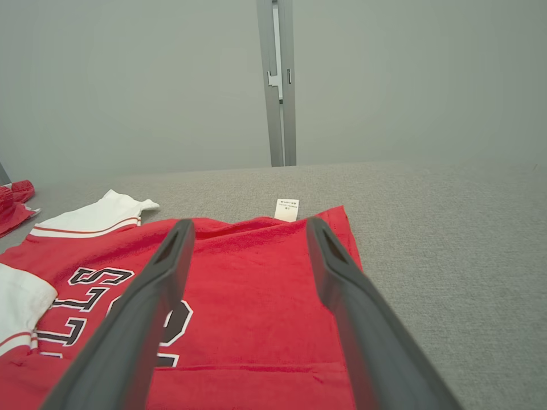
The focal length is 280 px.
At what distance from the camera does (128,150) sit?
838 mm

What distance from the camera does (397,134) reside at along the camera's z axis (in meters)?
0.779

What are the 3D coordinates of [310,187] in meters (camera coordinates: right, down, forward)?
(0.054, -0.027, 0.429)

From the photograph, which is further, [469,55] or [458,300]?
[469,55]

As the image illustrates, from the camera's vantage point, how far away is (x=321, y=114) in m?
0.767

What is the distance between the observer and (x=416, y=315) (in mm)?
237

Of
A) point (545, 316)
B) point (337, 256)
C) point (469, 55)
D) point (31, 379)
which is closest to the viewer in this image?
point (337, 256)

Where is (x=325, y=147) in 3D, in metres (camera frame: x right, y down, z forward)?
(0.145, -0.161, 0.813)

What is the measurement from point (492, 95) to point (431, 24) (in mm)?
229

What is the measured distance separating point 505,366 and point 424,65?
68.5 centimetres

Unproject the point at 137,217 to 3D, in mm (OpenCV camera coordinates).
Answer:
(-178, 16, 352)

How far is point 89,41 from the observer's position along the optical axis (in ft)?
2.248

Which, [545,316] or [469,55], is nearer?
[545,316]

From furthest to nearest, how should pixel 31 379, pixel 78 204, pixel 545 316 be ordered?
pixel 78 204, pixel 545 316, pixel 31 379

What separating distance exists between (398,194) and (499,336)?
0.204 metres

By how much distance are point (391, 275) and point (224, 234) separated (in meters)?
0.172

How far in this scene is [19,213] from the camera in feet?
1.310

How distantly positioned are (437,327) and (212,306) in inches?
7.07

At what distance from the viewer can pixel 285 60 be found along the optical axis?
0.708 m

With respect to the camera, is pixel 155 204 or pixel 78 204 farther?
pixel 78 204

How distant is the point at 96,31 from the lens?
0.675 m

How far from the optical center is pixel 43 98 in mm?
759

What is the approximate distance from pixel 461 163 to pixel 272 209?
1.088 feet
